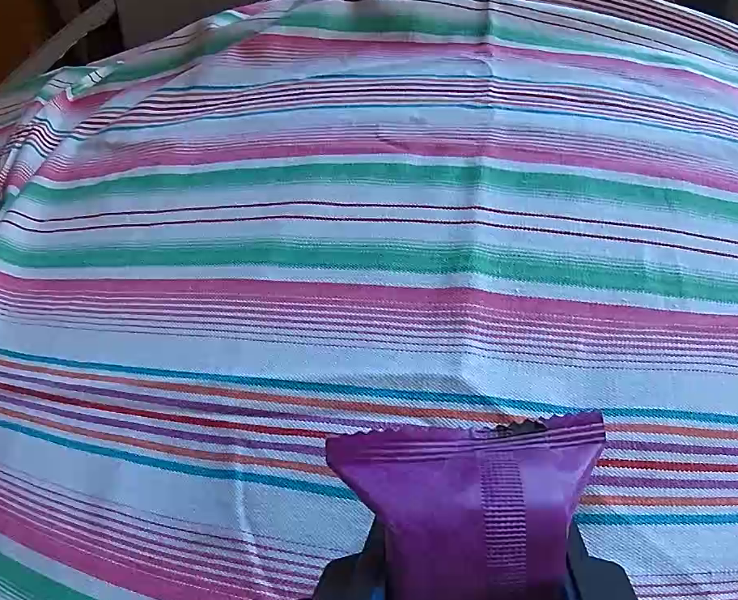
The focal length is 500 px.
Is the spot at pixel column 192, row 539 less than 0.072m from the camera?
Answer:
No
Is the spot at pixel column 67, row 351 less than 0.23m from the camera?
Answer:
Yes
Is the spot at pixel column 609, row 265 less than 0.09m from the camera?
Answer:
No
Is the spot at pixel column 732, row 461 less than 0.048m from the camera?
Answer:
No
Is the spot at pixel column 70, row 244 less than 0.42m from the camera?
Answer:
Yes
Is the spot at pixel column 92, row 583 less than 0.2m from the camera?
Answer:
Yes
